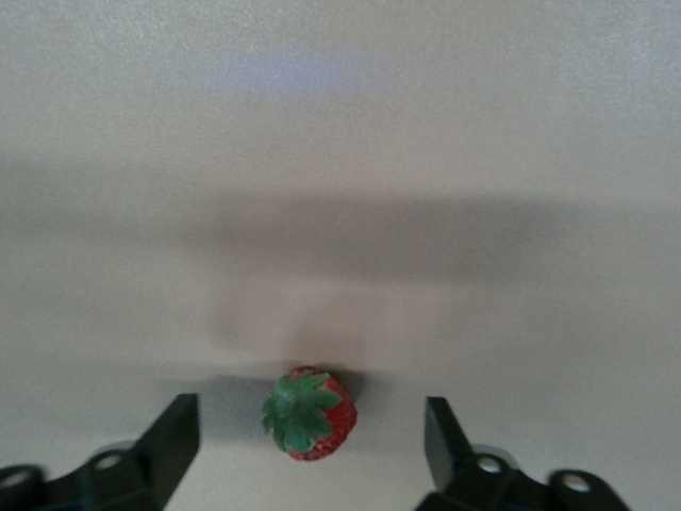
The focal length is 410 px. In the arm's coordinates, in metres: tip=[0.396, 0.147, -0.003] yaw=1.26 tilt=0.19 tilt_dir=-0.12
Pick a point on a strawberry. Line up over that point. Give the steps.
Strawberry: at (309, 412)
Spot straight below the gripper: (316, 407)
Gap right in the picture ≈ -0.002 m
Gap up in the picture ≈ 0.012 m
Picture right, in the arm's axes = (cos(yaw), sin(yaw)) = (cos(1.26), sin(1.26)) = (0.306, 0.952)
Picture up, in the arm's axes = (-sin(yaw), cos(yaw)) = (-0.952, 0.306)
Move = gap right * picture right + gap up * picture up = -0.002 * (0.306, 0.952) + 0.012 * (-0.952, 0.306) = (-0.012, 0.002) m
New position = tip + move = (0.396, 0.147) + (-0.012, 0.002) = (0.384, 0.149) m
Length of the move = sqrt((-0.012)^2 + 0.002^2) = 0.012 m
Lined up before the move (within 0.02 m)? 0.012 < 0.02, so yes
